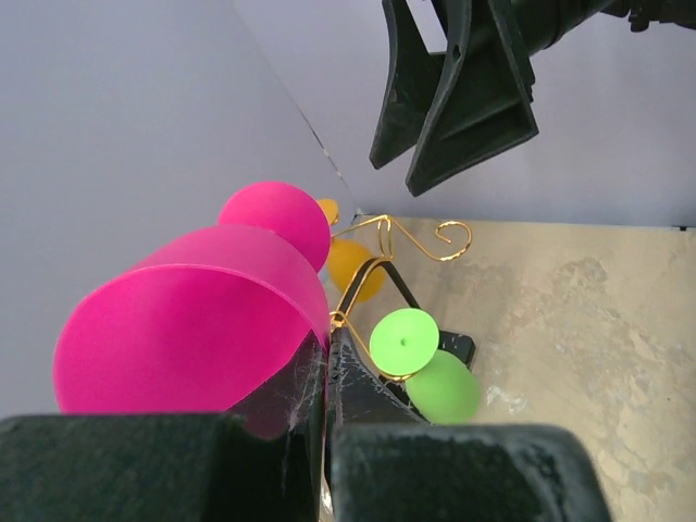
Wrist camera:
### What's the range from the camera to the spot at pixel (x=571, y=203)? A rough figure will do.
Approx. 0.78 m.

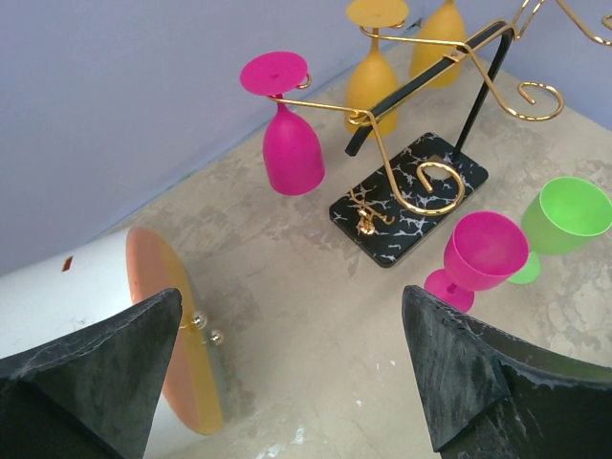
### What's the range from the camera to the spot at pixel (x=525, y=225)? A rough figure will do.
Approx. 0.48 m.

